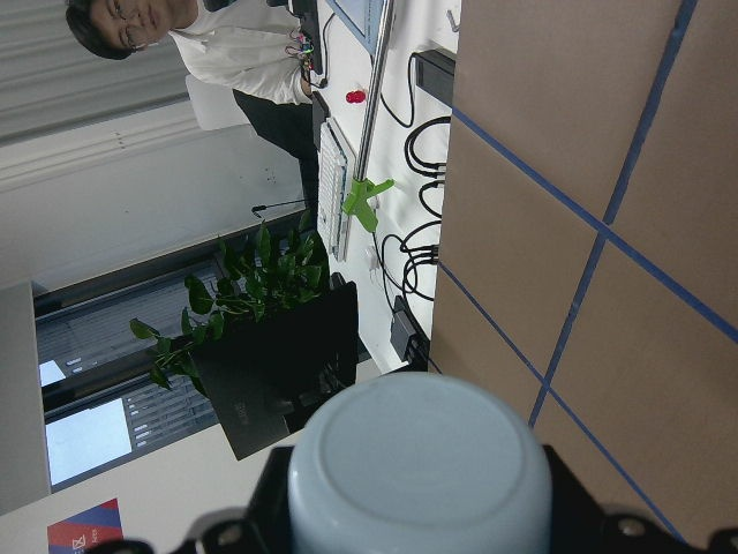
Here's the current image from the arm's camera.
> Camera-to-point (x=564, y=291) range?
54.2 centimeters
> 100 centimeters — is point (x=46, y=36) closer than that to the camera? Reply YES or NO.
NO
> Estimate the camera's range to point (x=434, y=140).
77.5 centimeters
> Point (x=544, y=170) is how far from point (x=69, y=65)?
324.6 centimeters
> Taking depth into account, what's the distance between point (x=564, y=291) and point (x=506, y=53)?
23.8 centimeters
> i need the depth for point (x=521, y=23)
46.5 centimeters
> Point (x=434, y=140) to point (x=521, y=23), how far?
31.4 centimeters
